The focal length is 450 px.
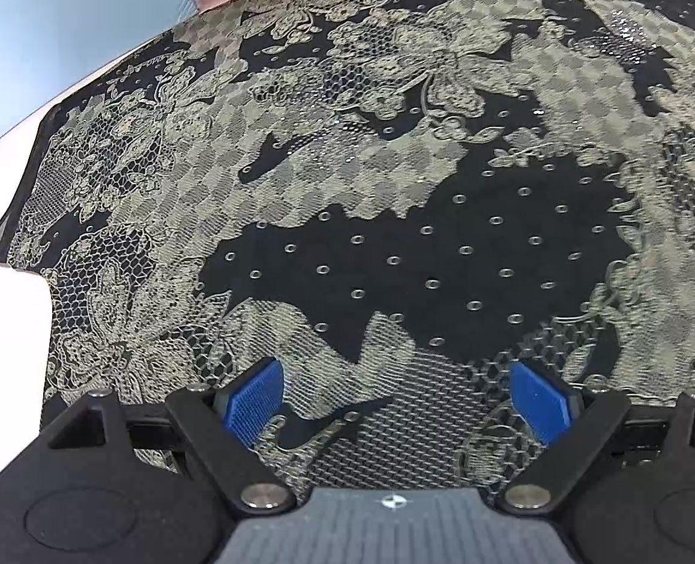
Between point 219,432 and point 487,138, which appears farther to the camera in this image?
point 487,138

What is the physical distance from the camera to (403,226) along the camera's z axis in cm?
20.6

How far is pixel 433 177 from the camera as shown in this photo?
215 millimetres

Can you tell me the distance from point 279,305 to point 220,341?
0.107 feet

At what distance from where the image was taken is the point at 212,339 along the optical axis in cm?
20.0

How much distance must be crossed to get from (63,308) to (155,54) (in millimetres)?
223

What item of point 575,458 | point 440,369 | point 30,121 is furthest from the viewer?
point 30,121

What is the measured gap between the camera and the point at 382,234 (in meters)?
0.21

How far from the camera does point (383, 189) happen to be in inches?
8.58

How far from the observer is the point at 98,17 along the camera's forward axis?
12.11 inches

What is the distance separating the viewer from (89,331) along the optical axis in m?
0.22

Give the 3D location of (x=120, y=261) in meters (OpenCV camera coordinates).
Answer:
(-0.130, -0.010, 0.231)

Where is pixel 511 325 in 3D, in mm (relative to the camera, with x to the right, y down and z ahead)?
(68, 18, 176)

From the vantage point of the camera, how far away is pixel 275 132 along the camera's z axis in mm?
249

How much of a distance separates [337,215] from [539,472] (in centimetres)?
16.8

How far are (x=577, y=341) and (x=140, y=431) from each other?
0.16m

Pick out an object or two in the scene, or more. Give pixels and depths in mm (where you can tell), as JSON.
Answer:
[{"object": "white table", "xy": [12, 151]}, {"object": "black patterned shirt", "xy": [425, 179], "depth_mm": 215}]
